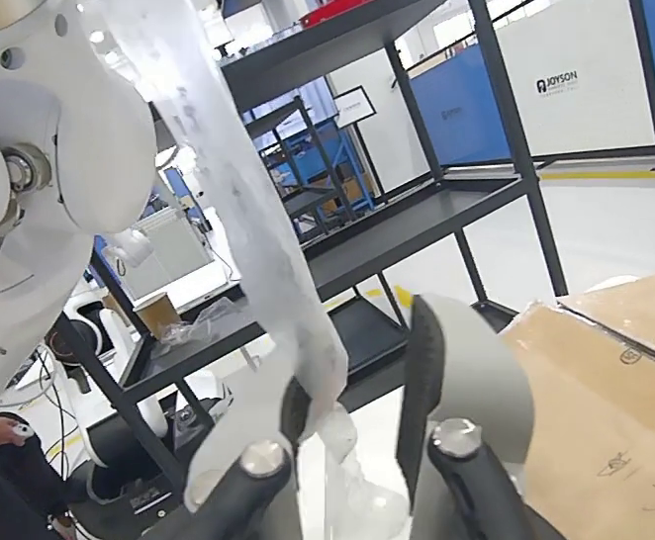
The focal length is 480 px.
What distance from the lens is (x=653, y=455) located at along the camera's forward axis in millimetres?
192

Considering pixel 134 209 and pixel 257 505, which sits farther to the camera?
pixel 134 209

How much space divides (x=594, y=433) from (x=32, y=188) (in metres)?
0.283

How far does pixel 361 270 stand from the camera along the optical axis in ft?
2.490

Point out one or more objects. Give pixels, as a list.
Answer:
- strip [218,117]

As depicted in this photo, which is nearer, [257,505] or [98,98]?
[257,505]

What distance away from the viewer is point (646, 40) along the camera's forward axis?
228.4 cm

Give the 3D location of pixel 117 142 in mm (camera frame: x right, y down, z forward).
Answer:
(-96, -55, 230)

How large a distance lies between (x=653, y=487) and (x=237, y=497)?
0.191m

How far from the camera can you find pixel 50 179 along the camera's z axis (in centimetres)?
22.1

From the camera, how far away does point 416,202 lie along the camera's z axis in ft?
3.383

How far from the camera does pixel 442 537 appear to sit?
8.2cm

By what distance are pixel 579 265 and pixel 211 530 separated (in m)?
2.021

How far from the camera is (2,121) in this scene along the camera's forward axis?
0.200 metres

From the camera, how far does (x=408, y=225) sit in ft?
2.813

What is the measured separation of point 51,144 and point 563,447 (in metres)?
0.271

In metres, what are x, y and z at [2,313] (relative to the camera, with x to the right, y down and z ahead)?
(-0.161, 0.023, 0.246)
